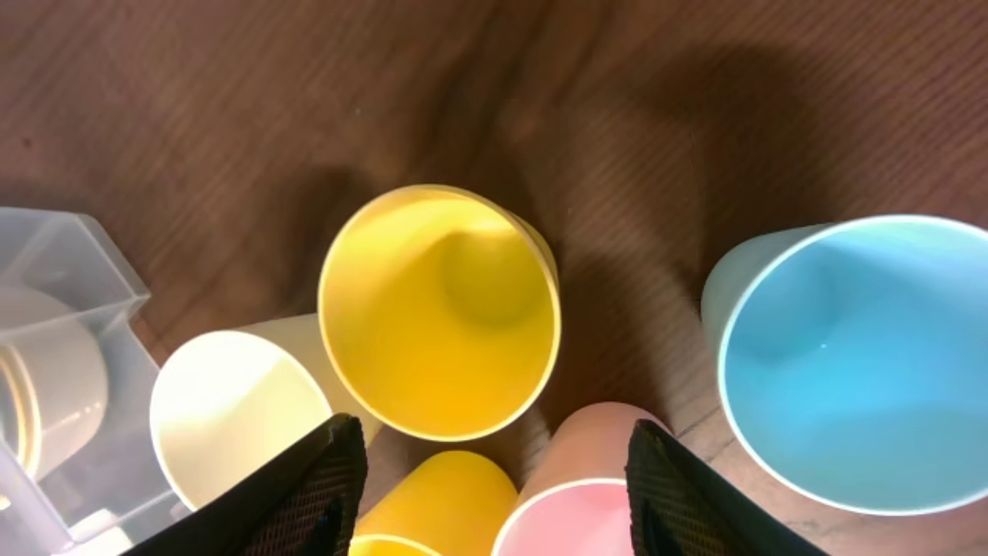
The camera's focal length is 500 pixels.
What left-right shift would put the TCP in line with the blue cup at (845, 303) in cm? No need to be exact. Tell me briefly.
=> Best guess: 14 centimeters to the right.
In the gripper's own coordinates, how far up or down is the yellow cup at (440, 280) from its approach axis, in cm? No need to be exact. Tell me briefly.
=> You'd move 3 centimeters down.
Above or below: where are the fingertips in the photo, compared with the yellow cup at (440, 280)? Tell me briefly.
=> In the photo, the fingertips are below the yellow cup at (440, 280).
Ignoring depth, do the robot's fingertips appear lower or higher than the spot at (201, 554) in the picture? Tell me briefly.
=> The robot's fingertips are higher in the picture.
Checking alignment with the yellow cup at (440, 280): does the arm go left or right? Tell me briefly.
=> Pretty sure it's left.
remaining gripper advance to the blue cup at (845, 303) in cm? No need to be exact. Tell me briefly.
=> 10 centimeters along the approach axis.
